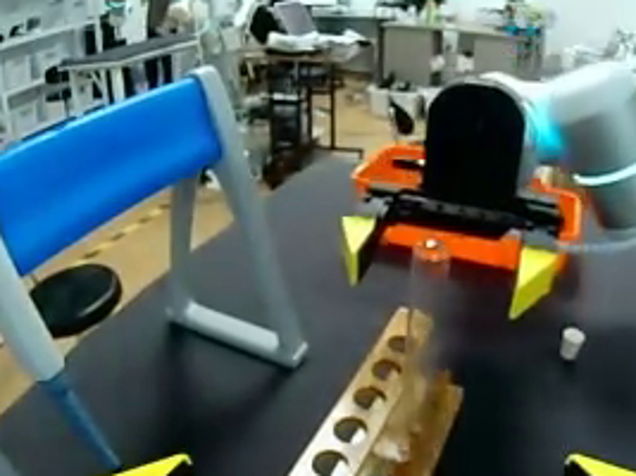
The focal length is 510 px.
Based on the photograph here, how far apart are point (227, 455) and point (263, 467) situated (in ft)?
0.11

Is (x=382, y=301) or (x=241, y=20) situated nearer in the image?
(x=382, y=301)

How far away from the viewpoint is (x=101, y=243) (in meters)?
2.32

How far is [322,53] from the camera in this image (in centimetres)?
231.1

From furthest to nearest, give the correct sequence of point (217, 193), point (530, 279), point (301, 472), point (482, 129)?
1. point (217, 193)
2. point (482, 129)
3. point (301, 472)
4. point (530, 279)

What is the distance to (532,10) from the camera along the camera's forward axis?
3520mm

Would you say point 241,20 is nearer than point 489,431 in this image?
No

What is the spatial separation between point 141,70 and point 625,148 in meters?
5.22

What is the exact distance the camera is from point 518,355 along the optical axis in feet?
1.55

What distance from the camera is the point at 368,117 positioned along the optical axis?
3.93 metres

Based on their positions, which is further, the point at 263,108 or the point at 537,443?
the point at 263,108

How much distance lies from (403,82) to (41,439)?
4.04 metres

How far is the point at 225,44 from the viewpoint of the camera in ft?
9.49

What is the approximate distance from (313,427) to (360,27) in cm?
529.5

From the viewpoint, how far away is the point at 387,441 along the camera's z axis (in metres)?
0.30

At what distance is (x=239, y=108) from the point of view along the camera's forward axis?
2.96 metres

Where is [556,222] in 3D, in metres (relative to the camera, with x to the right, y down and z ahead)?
(0.158, -0.012, 0.312)

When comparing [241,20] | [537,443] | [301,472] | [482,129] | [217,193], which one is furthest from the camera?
[241,20]

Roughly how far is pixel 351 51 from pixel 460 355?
217.6 centimetres

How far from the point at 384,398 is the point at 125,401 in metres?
0.26

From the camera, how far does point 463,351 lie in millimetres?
485

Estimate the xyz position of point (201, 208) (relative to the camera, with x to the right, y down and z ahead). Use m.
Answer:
(-0.601, -0.157, 2.560)

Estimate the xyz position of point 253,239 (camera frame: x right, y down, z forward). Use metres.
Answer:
(-0.054, 0.001, 0.427)
